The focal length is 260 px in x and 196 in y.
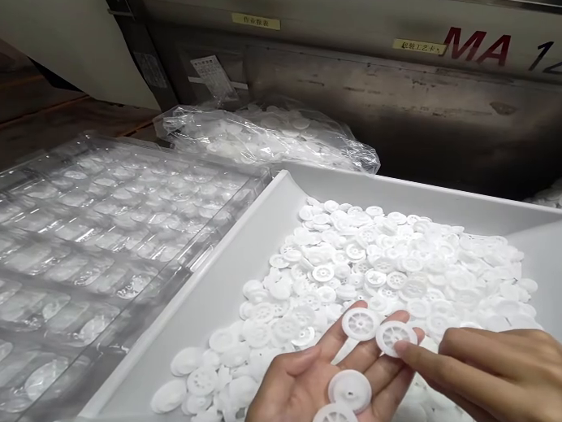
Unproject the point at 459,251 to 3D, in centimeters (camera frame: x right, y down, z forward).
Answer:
(25.3, 7.7, 33.2)

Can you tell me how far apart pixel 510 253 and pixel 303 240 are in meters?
0.32

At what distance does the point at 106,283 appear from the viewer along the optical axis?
32.6cm

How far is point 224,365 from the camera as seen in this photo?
276 mm

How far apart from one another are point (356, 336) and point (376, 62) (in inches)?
18.91

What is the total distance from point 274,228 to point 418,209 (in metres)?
0.24

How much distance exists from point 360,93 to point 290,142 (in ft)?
0.60

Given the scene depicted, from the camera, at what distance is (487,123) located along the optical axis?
388mm

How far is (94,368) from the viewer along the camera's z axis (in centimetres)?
27.3

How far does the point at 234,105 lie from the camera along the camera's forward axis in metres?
0.51

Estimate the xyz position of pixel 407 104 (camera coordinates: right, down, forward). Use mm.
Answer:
(220, -249, 411)

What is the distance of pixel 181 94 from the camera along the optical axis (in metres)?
0.55

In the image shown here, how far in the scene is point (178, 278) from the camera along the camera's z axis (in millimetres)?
319

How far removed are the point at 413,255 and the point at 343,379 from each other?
21.6cm

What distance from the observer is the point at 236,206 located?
1.328ft

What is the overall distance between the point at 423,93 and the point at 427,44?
8.6 centimetres

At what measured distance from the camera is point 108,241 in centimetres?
36.6

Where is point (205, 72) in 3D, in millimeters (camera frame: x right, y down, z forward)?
(-131, -328, 490)
